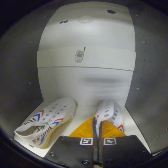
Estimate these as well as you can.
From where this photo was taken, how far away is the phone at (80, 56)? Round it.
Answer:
9 inches.
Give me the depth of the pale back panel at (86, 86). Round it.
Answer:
10 inches.
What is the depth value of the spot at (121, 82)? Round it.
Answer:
9 inches.
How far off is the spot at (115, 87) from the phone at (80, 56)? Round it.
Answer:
6 inches.
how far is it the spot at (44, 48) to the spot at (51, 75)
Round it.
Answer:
5 inches.
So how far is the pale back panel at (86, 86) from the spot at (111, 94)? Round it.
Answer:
4 inches.
